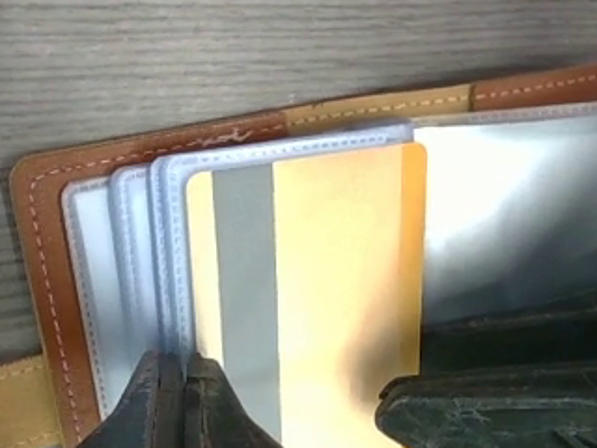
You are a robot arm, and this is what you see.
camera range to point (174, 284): 14.0 cm
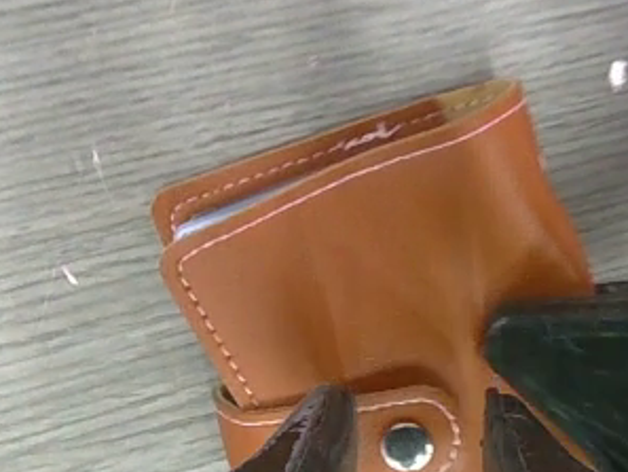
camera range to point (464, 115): 14.5 cm
